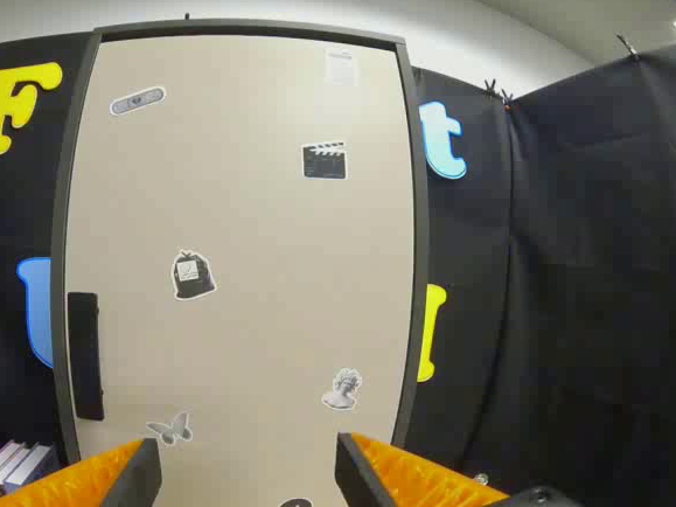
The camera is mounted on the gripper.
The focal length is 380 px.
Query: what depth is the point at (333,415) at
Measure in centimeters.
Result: about 36.2 centimeters
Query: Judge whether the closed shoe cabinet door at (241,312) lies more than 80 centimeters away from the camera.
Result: no
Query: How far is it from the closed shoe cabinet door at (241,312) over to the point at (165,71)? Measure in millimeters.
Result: about 300 millimeters
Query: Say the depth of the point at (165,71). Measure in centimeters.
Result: about 33.4 centimeters
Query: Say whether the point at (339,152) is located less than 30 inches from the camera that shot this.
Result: yes
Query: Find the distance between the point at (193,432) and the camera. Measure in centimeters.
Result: about 32.4 centimeters
